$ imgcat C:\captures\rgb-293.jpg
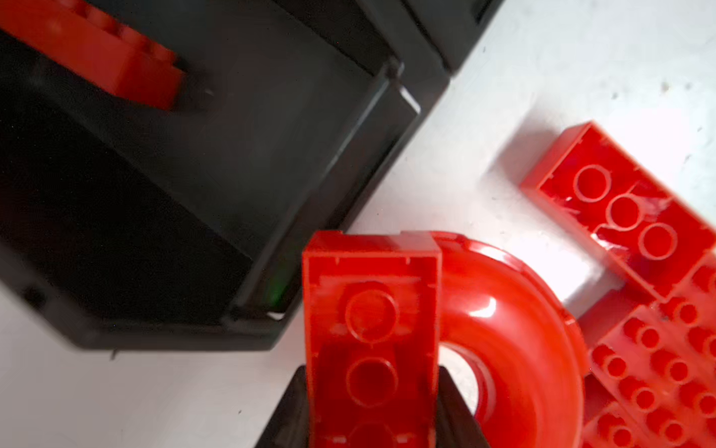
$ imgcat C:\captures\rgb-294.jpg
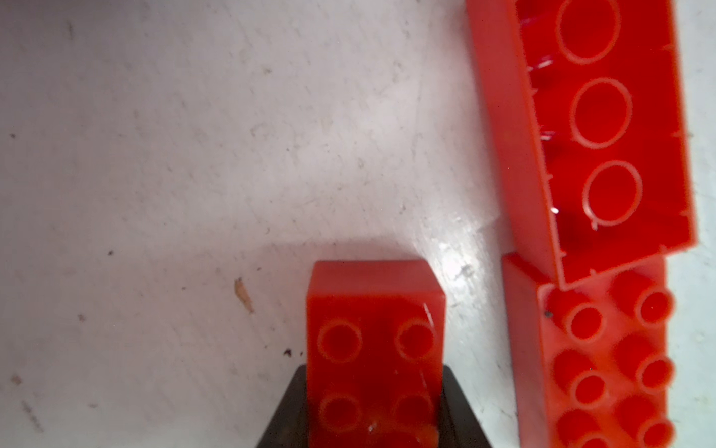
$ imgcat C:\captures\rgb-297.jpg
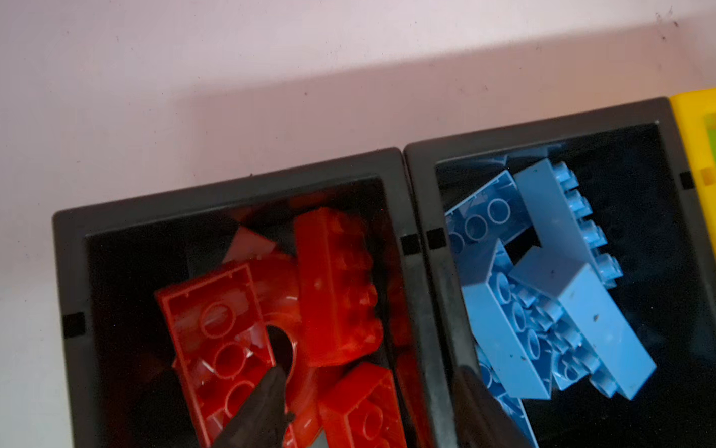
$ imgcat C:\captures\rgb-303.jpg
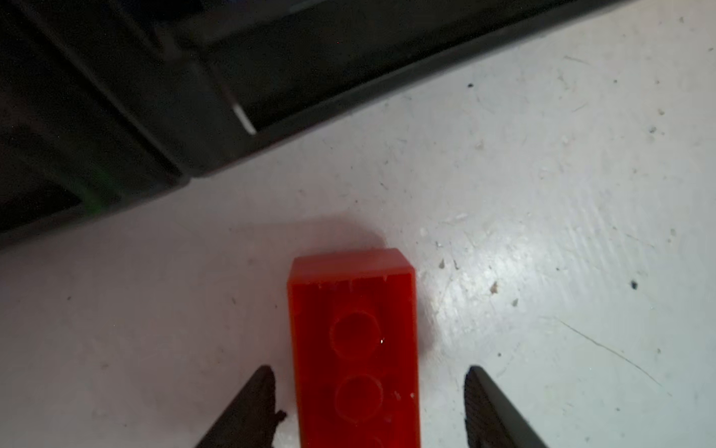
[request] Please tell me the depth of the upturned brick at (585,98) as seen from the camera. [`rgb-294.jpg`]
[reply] approximately 6.7 centimeters
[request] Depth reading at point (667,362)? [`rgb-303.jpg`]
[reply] approximately 12.8 centimeters
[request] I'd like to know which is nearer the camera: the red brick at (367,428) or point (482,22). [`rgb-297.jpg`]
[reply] the red brick at (367,428)
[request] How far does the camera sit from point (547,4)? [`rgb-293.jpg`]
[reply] approximately 13.8 centimeters
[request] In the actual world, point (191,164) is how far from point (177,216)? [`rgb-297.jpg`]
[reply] approximately 8.7 centimeters
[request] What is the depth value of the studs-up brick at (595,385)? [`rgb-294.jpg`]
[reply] approximately 8.1 centimeters
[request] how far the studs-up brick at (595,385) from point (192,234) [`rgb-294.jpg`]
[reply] approximately 10.5 centimeters
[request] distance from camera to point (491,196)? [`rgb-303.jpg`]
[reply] approximately 10.8 centimeters
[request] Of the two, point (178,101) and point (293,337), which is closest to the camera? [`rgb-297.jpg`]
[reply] point (293,337)
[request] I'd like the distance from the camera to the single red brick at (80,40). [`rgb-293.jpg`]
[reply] approximately 12.6 centimeters
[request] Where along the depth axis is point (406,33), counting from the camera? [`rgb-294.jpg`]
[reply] approximately 7.9 centimeters
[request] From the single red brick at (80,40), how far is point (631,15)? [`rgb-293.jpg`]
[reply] approximately 22.2 centimeters
